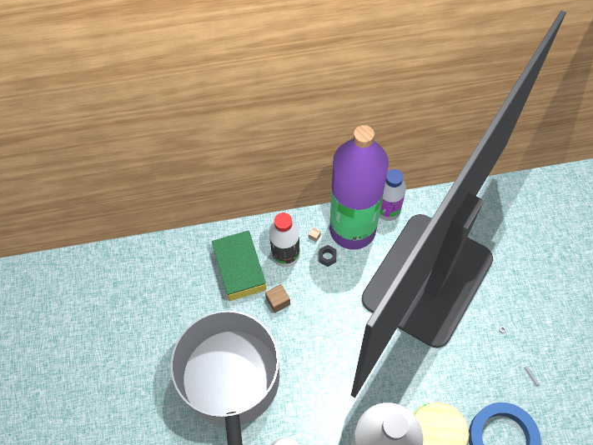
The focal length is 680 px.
the sponge near 238,265 z distance from camera (feet): 4.0
sensor-to-point 330,178 distance (feet): 5.6
point 188,383 z distance from camera (feet): 3.8
point 268,336 camera depth (feet): 3.7
point 510,176 camera distance (feet): 4.4
